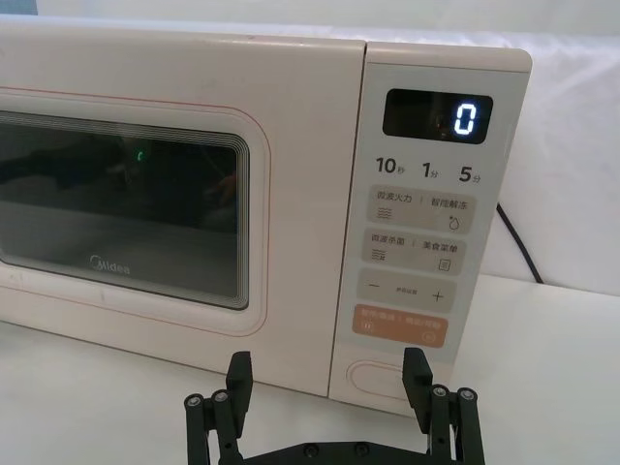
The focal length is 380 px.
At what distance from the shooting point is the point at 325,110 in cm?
20.9

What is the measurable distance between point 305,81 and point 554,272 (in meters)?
0.455

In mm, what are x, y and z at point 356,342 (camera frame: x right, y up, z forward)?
(31, -73, 258)

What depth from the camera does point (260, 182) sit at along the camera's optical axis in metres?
0.234

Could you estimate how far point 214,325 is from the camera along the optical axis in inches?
11.20

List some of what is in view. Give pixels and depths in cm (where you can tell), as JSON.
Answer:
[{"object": "black cable", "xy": [518, 241]}, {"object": "orange key", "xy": [395, 327], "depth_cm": 24.7}, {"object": "button", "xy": [382, 381], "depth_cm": 26.5}]

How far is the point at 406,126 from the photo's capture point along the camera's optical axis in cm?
20.1

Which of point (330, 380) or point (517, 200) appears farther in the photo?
point (517, 200)

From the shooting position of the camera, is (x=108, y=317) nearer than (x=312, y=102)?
No

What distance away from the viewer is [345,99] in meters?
0.204

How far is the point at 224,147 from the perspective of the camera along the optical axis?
0.233m

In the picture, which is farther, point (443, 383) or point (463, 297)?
point (443, 383)

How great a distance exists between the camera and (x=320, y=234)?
0.776 feet

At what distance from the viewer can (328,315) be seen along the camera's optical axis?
0.256 metres

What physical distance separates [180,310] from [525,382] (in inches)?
11.90

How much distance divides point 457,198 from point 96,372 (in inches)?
12.04

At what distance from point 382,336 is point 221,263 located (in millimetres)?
120

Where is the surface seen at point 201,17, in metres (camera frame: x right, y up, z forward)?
(-0.164, 0.331, 0.577)
